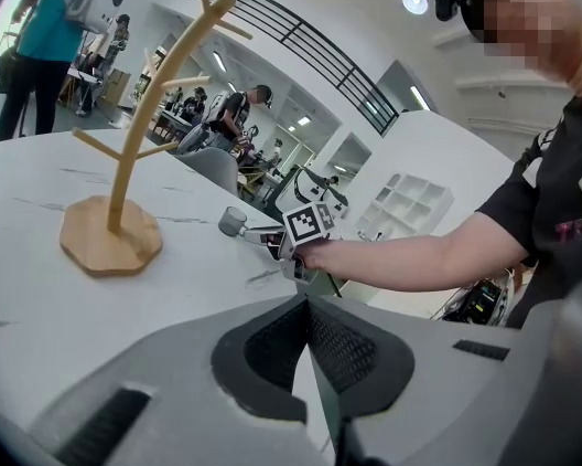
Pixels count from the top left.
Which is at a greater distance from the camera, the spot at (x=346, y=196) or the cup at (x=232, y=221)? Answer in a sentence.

Seen from the camera, of the spot at (x=346, y=196) and the cup at (x=232, y=221) the further one is the spot at (x=346, y=196).

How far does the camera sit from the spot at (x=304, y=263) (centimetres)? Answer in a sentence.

In camera coordinates, the spot at (x=304, y=263) has a depth of 33.5 centimetres.

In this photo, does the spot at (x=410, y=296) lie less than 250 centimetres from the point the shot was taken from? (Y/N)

Y

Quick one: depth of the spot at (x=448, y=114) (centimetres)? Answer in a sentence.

Looking through the camera, the spot at (x=448, y=114) is about 274.2 centimetres away.

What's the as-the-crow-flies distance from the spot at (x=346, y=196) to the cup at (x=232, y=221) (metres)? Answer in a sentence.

The spot at (x=346, y=196) and the cup at (x=232, y=221) are 3.182 metres apart.

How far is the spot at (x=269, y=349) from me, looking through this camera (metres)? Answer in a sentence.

The distance between the lens and the spot at (x=269, y=349) is 0.075 metres.

